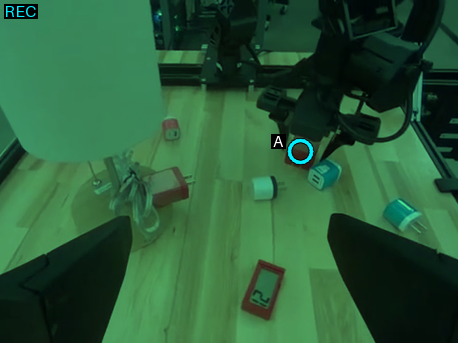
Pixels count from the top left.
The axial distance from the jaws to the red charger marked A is 402 mm.
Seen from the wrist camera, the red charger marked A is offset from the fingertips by 145 mm to the right.
